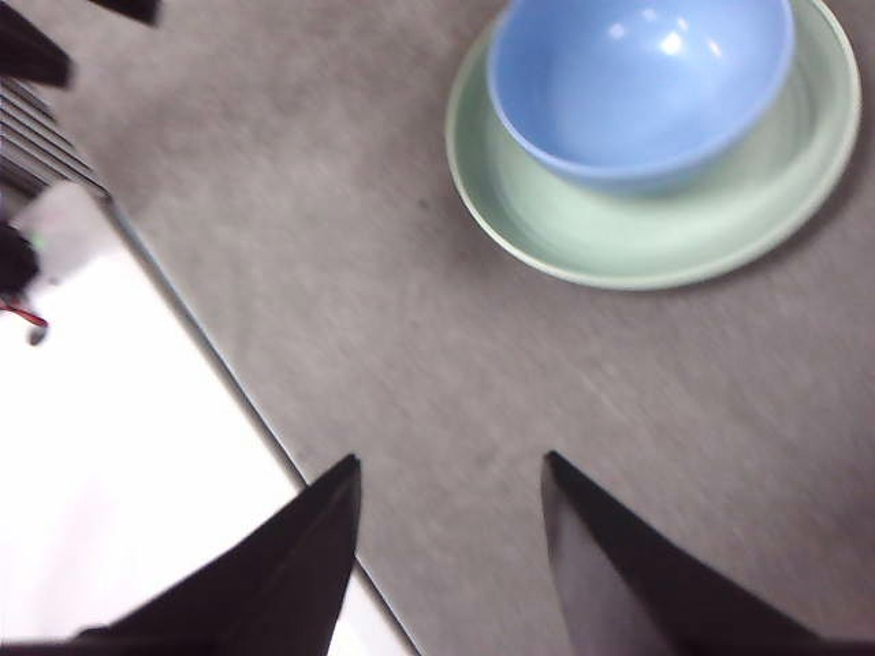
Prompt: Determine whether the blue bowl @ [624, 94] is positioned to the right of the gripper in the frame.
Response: yes

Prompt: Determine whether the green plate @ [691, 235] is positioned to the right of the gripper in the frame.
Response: yes

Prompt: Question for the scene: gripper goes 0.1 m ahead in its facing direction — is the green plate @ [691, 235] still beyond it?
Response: yes

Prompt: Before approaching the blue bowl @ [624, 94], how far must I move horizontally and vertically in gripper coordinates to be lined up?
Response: right 0.095 m and up 0.068 m

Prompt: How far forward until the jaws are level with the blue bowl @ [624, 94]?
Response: 0.256 m

